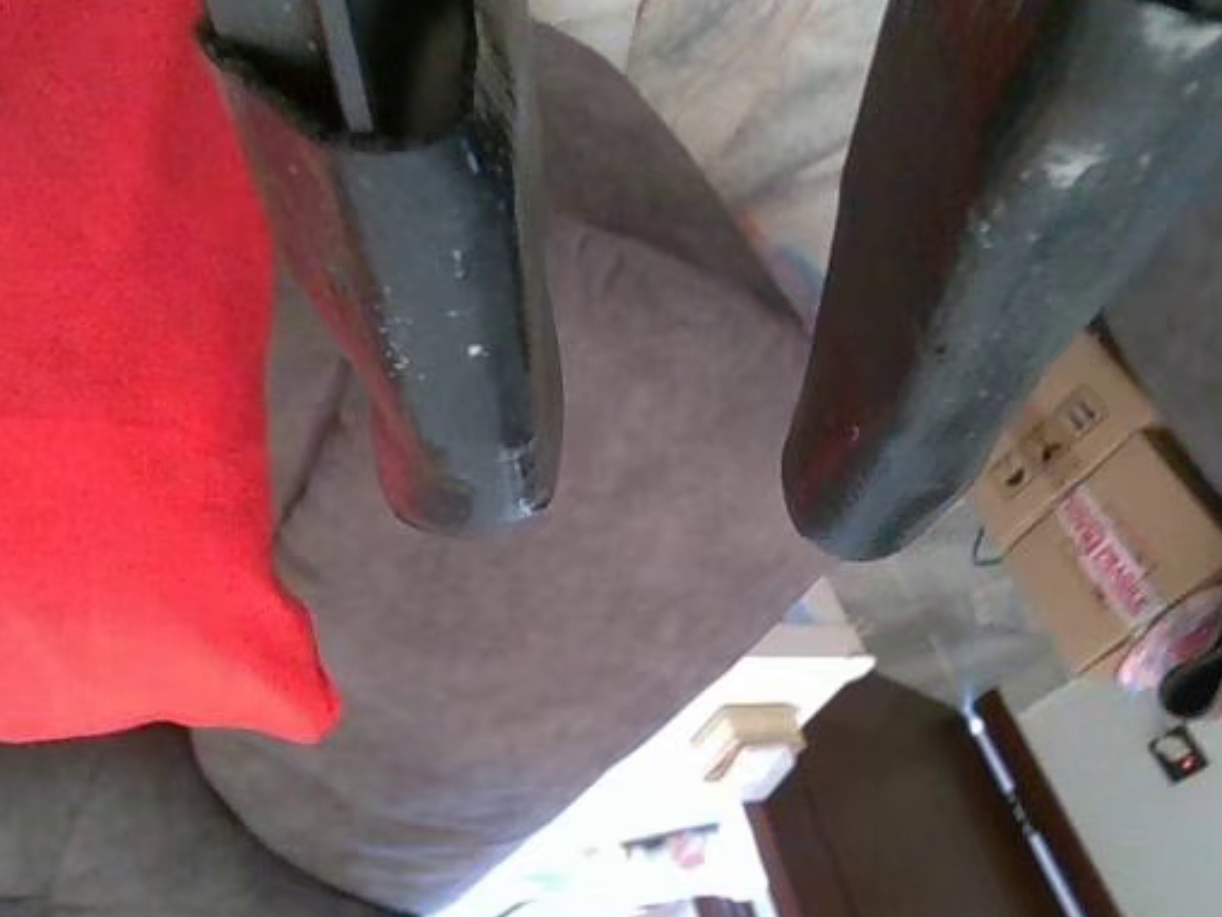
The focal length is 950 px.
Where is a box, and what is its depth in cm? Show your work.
Location: (1131, 540)
Opposite edges: (1033, 605), (1196, 495)
Span in the image = √((1196 − 1033)² + (605 − 495)²) = 197 px
Actual span ≈ 21.9 cm
Depth = focal length × actual span ÷ span in the image = 950 × 21.9 ÷ 197 = 105.6 cm
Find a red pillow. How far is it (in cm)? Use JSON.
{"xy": [46, 246], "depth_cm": 26.1}
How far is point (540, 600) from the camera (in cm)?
48.1
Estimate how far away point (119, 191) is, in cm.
27.5
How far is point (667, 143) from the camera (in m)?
0.662
